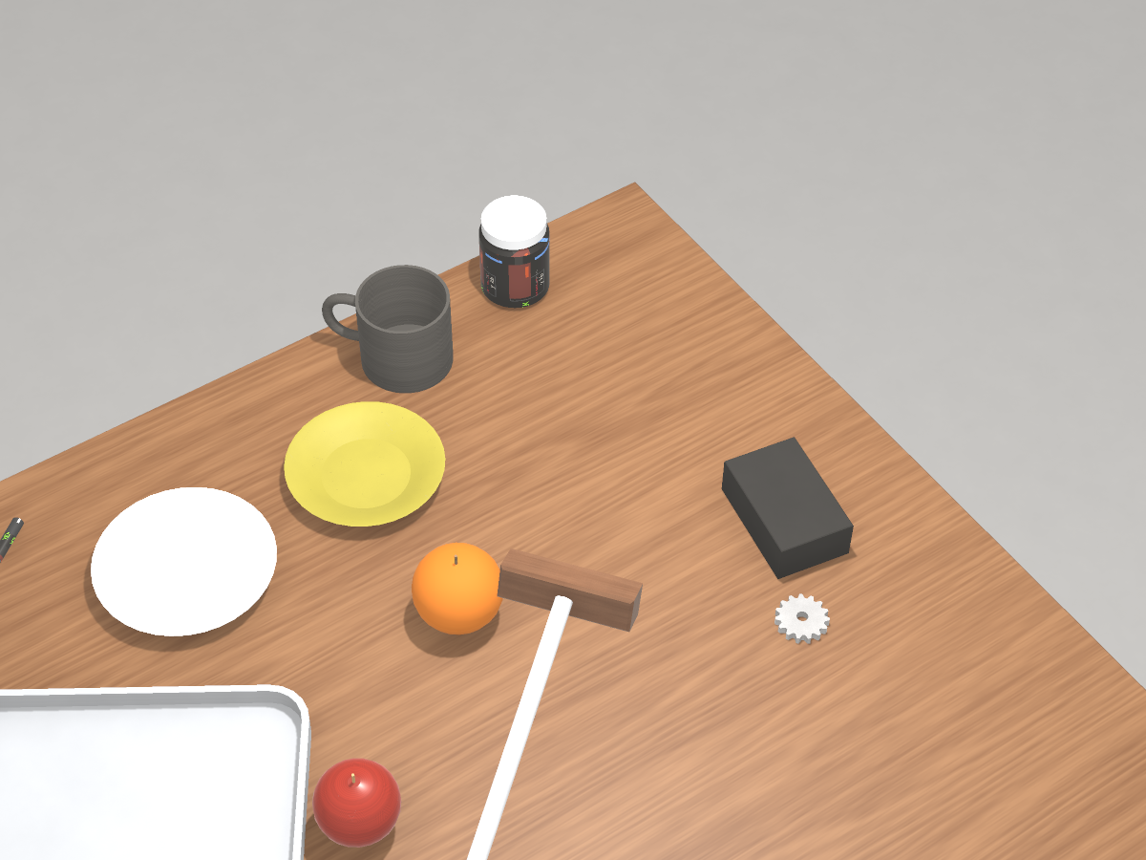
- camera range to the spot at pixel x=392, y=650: 1.77 m
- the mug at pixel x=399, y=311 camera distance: 1.98 m
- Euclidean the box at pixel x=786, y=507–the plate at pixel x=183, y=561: 0.52 m
